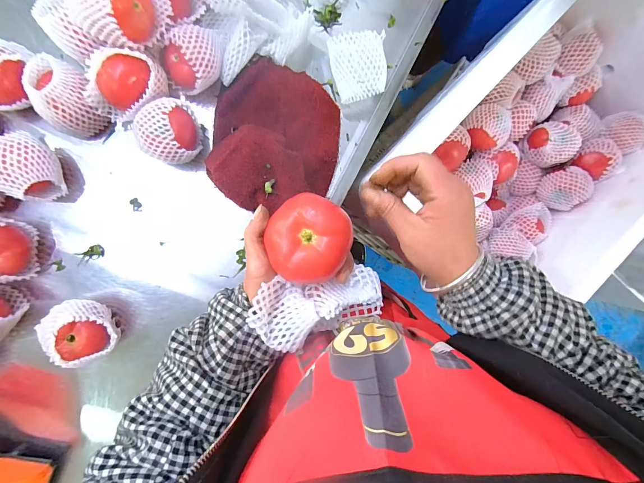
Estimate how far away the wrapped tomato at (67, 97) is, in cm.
38.5
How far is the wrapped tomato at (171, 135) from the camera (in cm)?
40.3
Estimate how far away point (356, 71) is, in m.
0.417
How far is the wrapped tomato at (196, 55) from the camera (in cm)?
40.3
